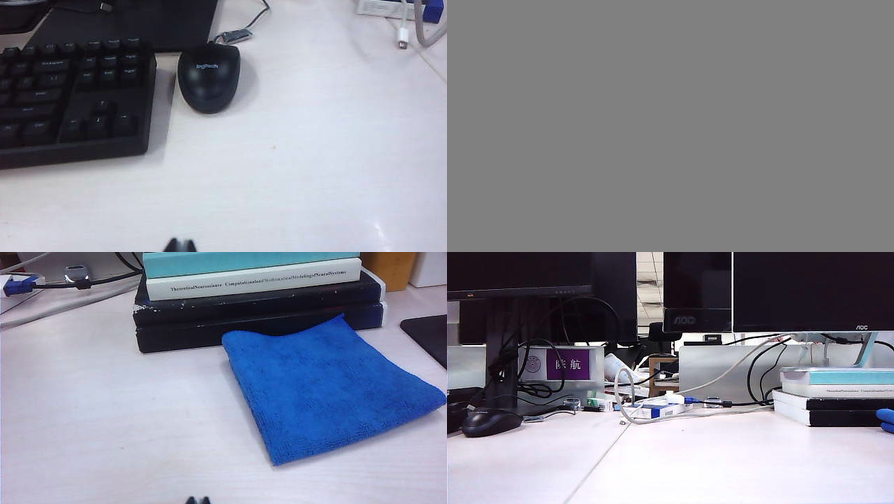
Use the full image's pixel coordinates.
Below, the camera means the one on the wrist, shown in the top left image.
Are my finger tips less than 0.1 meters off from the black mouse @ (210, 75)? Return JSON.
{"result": false}
